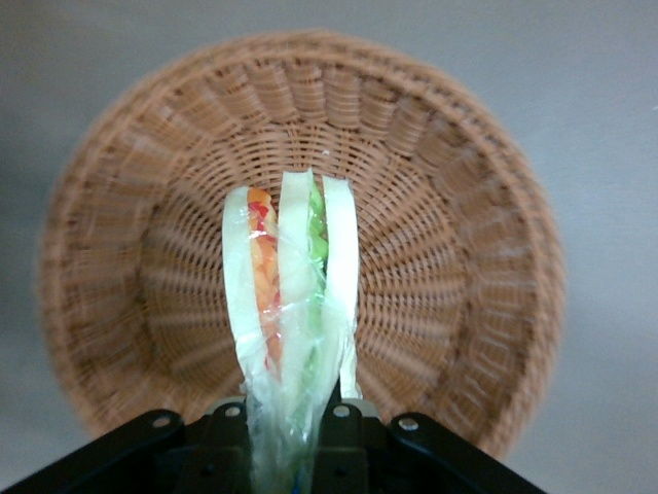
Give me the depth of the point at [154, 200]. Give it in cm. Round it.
25 cm.

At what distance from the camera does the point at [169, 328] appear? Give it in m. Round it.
0.27 m.

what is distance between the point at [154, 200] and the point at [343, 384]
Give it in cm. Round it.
18 cm.

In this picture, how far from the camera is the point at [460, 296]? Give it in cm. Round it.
26 cm.

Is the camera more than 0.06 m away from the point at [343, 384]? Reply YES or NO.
YES.

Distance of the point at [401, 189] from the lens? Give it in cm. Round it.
25 cm.

